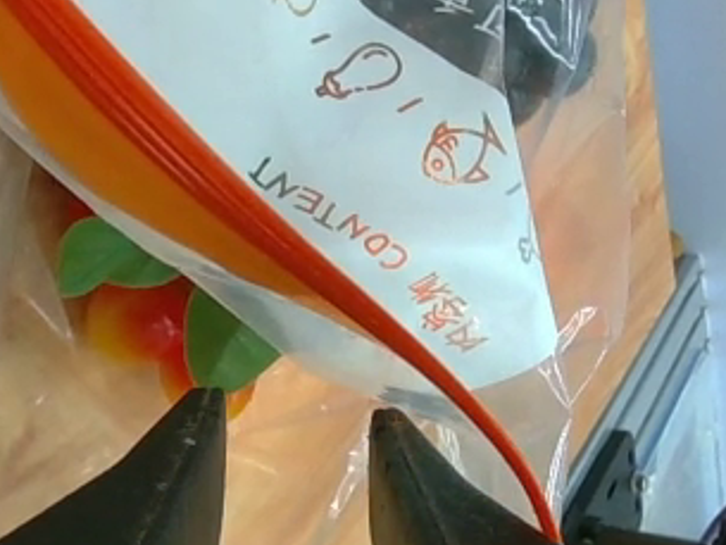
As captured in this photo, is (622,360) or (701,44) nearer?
(622,360)

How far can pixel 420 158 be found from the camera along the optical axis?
0.412ft

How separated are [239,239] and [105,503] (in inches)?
1.42

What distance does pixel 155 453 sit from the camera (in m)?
0.11

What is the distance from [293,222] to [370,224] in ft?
0.04

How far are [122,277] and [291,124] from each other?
0.10m

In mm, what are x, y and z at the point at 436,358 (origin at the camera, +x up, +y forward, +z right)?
(-12, 128, 10)

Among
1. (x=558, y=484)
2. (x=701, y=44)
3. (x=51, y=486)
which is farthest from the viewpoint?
(x=701, y=44)

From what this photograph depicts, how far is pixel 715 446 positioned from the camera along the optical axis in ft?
2.56

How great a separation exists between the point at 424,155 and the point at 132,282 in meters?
0.11

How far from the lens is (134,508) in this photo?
3.71 inches

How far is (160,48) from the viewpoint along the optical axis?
0.11 m

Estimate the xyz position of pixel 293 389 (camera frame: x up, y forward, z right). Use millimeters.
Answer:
(-37, 294, -22)

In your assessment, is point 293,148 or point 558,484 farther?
point 558,484

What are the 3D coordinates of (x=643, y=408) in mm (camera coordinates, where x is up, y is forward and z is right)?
(-88, 611, 180)

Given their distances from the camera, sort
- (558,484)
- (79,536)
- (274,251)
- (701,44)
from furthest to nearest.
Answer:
(701,44)
(558,484)
(274,251)
(79,536)

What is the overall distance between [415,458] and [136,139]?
0.05m

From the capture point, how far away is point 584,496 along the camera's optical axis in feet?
1.69

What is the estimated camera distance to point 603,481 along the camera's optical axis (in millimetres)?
528

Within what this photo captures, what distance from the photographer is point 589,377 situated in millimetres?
523

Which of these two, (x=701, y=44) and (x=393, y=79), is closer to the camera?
(x=393, y=79)

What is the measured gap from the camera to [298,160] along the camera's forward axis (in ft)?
0.39
